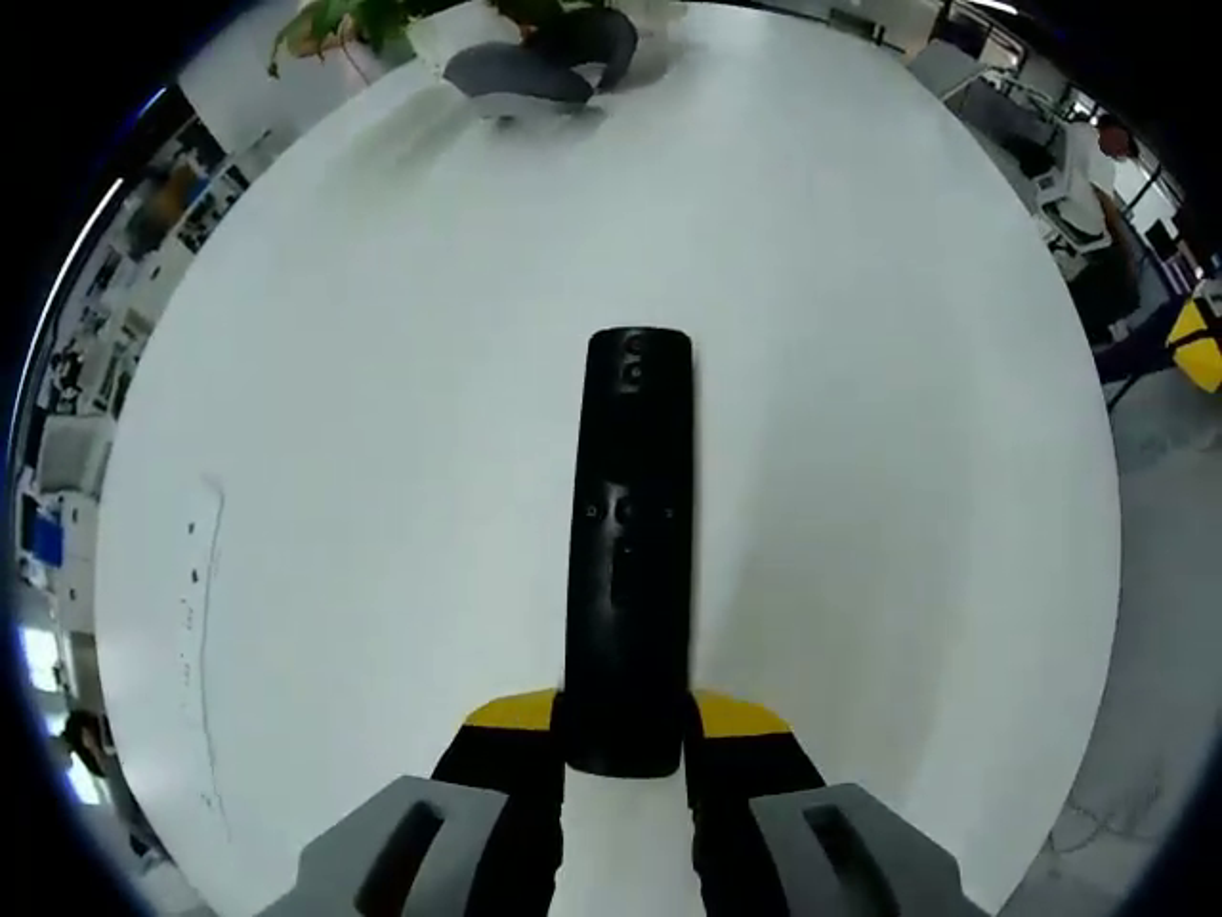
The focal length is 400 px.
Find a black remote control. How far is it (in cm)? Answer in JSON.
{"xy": [621, 707], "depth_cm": 10.2}
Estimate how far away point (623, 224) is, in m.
0.169
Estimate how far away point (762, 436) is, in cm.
14.3
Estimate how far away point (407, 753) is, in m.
0.122
